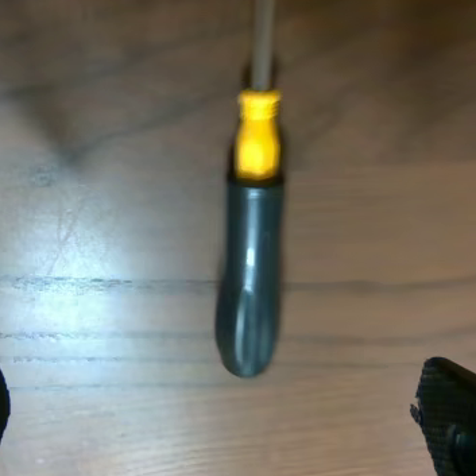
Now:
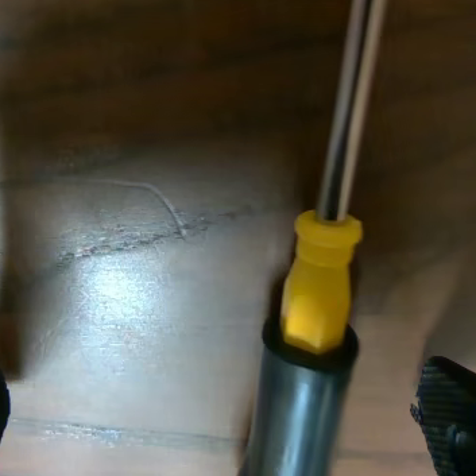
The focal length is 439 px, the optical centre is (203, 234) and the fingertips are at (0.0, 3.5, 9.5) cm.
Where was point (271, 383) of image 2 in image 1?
[233, 207]
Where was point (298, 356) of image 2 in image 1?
[248, 182]
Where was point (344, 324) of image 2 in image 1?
[276, 159]
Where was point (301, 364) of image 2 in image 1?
[250, 186]
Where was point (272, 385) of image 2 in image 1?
[233, 208]
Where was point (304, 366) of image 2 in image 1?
[252, 186]
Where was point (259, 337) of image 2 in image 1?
[223, 183]
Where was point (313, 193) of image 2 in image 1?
[248, 79]
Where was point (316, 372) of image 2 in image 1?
[260, 189]
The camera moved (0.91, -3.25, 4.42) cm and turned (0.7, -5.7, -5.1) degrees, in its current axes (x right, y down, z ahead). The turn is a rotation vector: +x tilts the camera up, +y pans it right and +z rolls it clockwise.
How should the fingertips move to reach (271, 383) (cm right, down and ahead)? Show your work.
Same point in image 1: (233, 207)
Lens distortion: small
Without the rotation = (233, 207) rotated by (-0.7, 5.7, 5.1) degrees = (279, 217)
Disparity in y = 217 - 383 = -166 px
Pixels from centre = 217 - 234 = -17 px
Depth = (focal length * move down - pixels from centre * move ahead) / disparity = (439 * (-3.25) - (-17) * 4.42) / (-166) = (-1426.75 - (-75.14)) / (-166) = -1351.61 / (-166) = 8.1 cm
Right of the camera = (x - centre x) * depth / focal length = (271 - 203) * 8.1 / 439 = 1.3 cm
Down from the camera = (y - centre y) * depth / focal length = (383 - 234) * 8.1 / 439 = 2.7 cm
From the fingertips = (right, down, depth) - fingertips = (1.3, 2.7, 8.1) - (0.0, 3.5, 9.5) = (1.3, -0.8, -1.4) cm
Between the fingers? maybe
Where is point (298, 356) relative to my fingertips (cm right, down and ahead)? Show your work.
Same point in image 1: (248, 182)
Lens distortion: small
Without the rotation = (248, 182) rotated by (-0.7, 5.7, 5.1) degrees = (297, 193)
Disparity in y = 193 - 356 = -163 px
Pixels from centre = 193 - 234 = -41 px
Depth = (focal length * move down - pixels from centre * move ahead) / disparity = (439 * (-3.25) - (-41) * 4.42) / (-163) = (-1426.75 - (-181.22)) / (-163) = -1245.53 / (-163) = 7.6 cm
Right of the camera = (x - centre x) * depth / focal length = (298 - 203) * 7.6 / 439 = 1.6 cm
Down from the camera = (y - centre y) * depth / focal length = (356 - 234) * 7.6 / 439 = 2.1 cm
From the fingertips = (right, down, depth) - fingertips = (1.6, 2.1, 7.6) - (0.0, 3.5, 9.5) = (1.6, -1.4, -1.9) cm
Between the fingers? no
